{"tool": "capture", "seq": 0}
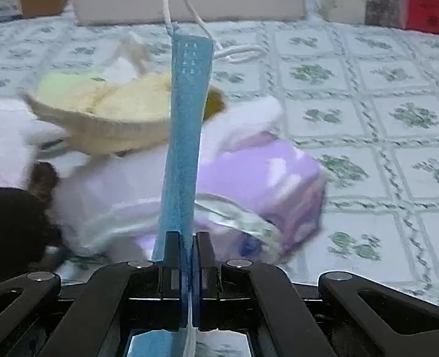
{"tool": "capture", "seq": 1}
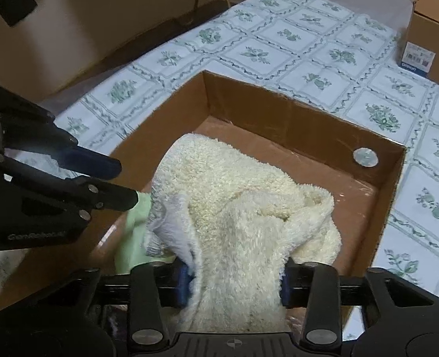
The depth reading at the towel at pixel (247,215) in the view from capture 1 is 11 centimeters.
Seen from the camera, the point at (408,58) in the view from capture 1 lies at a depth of 36 centimeters.
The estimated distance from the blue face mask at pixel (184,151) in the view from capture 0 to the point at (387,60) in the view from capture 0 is 48 centimeters.
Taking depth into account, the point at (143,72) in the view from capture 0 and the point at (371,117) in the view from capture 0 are 24 centimeters apart.
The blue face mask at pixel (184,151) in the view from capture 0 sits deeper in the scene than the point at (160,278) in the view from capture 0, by 4 centimeters.
